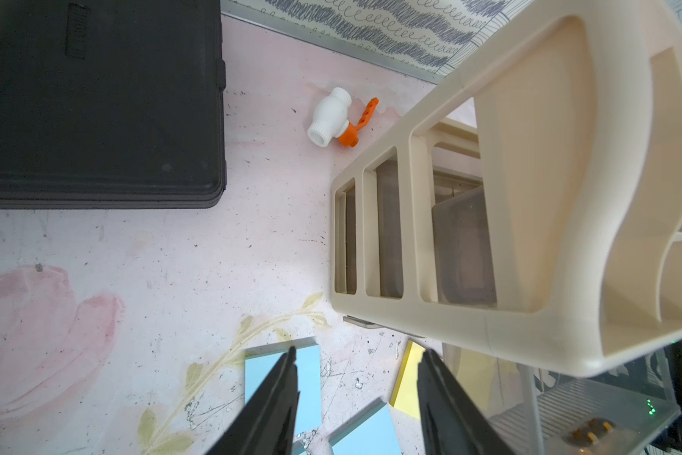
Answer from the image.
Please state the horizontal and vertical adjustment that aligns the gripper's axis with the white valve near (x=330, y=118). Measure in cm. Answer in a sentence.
The alignment correction needed for the white valve near (x=330, y=118) in the gripper frame is 3.5 cm to the left and 5.1 cm up.
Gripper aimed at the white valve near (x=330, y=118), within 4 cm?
no
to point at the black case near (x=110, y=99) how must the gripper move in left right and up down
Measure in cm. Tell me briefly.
18.9 cm to the left and 7.8 cm up, roughly.
